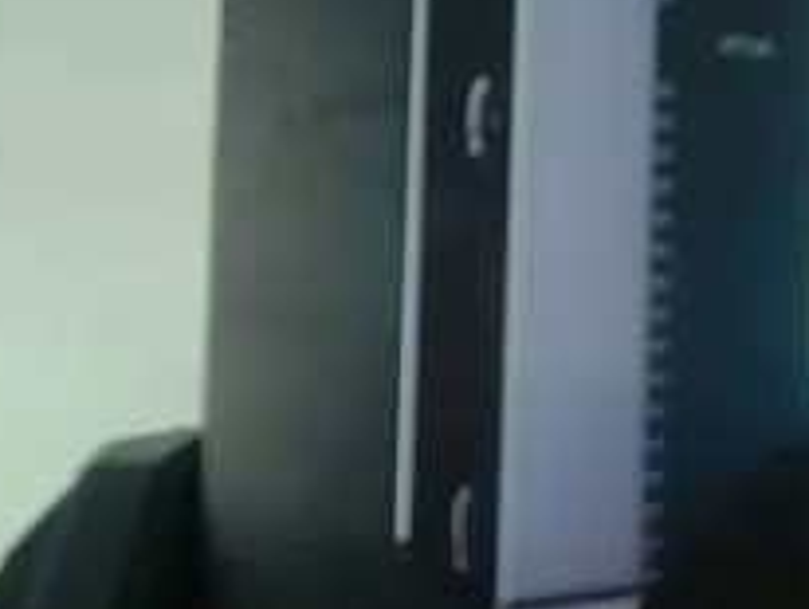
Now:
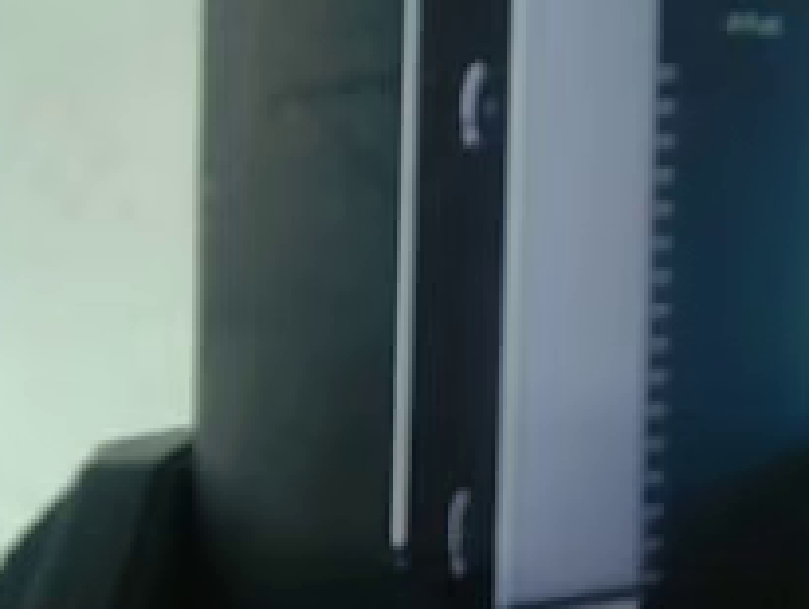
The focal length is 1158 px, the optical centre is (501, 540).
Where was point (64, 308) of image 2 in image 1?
[112, 39]
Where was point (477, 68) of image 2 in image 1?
moved
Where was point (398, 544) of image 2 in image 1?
moved
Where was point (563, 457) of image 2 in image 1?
moved
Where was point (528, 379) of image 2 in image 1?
moved
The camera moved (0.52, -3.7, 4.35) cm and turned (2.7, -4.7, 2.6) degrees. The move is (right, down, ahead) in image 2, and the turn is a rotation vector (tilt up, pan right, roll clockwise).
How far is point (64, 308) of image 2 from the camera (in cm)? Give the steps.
Match in image 1: (112, 39)
Lens distortion: small
Corrected for the turn = (112, 39) rotated by (-2.7, 4.7, -2.6) degrees = (201, 129)
Parallax in y = 129 - 308 = -179 px
Pixels from centre = 129 - 540 = -411 px
Depth = (focal length * move down - pixels from centre * move ahead) / parallax = (1158 * (-3.7) - (-411) * 4.35) / (-179) = (-4284.6 - (-1787.85)) / (-179) = -2496.75 / (-179) = 13.9 cm
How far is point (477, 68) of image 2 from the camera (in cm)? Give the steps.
Match in image 1: it moved, so can't triangulate
Depth by eye ≈ 9.4 cm
